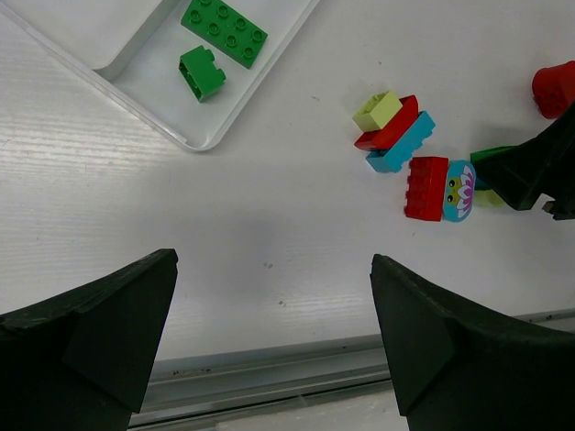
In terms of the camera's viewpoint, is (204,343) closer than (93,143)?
No

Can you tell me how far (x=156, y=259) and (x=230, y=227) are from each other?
7.45 inches

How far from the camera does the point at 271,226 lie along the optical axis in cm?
33.4

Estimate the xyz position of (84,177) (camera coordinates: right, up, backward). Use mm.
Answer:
(-158, 30, -278)

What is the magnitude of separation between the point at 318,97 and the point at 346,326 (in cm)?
23.2

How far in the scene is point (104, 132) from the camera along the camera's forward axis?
10.96 inches

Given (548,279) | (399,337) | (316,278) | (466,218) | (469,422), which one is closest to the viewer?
(469,422)

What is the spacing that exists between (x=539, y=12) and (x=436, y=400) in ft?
1.62

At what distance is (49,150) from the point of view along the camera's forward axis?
268 mm

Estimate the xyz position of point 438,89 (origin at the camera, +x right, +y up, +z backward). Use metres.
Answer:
(0.158, 0.132, -0.377)

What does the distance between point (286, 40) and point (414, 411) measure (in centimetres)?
29.8

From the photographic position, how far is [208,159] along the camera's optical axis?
0.31m

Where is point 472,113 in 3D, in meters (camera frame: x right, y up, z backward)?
(0.204, 0.113, -0.395)

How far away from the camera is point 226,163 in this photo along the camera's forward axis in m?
0.31

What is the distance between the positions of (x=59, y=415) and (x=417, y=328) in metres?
0.09

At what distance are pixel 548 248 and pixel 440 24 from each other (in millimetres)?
315

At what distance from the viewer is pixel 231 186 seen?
1.039 ft

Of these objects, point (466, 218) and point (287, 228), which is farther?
point (466, 218)

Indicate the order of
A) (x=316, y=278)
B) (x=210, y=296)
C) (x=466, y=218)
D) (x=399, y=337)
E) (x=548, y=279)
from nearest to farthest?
(x=399, y=337) → (x=210, y=296) → (x=316, y=278) → (x=466, y=218) → (x=548, y=279)

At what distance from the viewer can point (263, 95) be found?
0.32 meters

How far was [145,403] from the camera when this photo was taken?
318 mm

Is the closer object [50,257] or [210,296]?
[50,257]

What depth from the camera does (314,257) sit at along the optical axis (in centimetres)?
35.2
